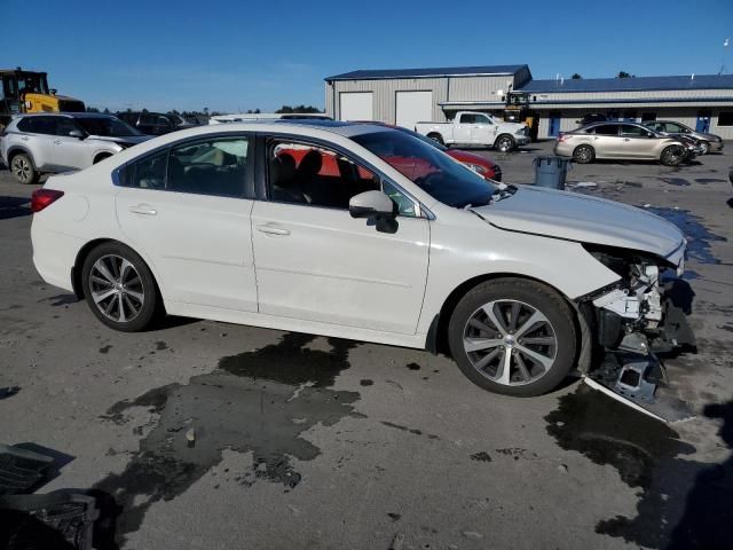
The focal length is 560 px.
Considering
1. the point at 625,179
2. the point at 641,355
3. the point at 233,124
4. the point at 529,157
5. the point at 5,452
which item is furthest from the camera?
the point at 529,157

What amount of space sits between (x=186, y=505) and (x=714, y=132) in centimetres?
4767

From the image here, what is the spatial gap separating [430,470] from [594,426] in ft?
3.53

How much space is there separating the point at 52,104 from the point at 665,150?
23.8m

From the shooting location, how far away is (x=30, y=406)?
355 centimetres

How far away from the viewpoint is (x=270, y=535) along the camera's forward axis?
2459 millimetres

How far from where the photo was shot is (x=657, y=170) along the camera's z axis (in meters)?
19.1

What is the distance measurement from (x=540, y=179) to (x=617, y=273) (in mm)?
6131

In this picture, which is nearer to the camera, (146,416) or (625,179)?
(146,416)

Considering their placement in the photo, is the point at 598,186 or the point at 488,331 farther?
the point at 598,186

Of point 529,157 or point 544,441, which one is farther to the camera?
point 529,157

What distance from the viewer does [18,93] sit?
24.2 meters

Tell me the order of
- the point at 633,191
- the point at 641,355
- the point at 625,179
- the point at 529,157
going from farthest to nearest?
the point at 529,157 > the point at 625,179 > the point at 633,191 > the point at 641,355

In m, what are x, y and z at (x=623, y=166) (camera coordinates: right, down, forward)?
(9.35, -3.93, 20.47)

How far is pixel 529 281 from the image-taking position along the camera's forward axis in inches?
135

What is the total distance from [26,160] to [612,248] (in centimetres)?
1443

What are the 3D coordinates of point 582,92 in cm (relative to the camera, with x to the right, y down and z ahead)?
(1674, -1416, 4366)

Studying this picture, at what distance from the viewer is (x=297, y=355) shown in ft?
13.8

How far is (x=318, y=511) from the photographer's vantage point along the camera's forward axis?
2600mm

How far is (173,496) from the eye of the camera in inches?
107

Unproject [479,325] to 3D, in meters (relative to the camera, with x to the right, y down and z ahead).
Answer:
(0.71, 0.32, 3.53)

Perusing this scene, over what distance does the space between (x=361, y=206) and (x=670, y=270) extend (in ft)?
7.48

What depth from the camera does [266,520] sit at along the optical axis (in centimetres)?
254
